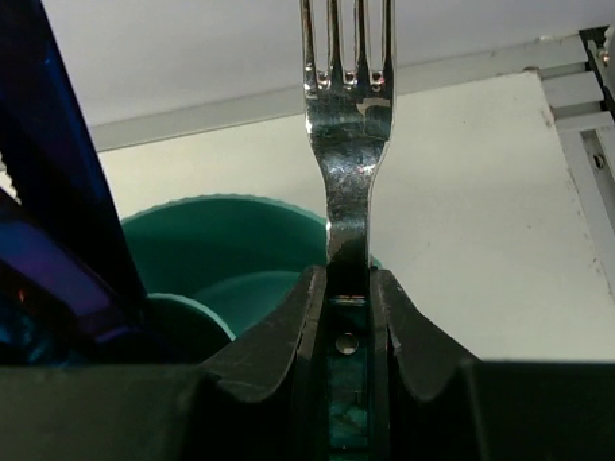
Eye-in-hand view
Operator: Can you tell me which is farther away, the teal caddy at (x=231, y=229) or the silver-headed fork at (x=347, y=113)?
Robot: The teal caddy
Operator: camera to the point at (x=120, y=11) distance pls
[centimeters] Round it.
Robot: 28 cm
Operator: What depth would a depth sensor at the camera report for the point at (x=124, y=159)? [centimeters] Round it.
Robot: 33 cm
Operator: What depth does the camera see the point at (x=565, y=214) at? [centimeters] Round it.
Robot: 25 cm
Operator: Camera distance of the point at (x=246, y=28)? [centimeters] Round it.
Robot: 29 cm
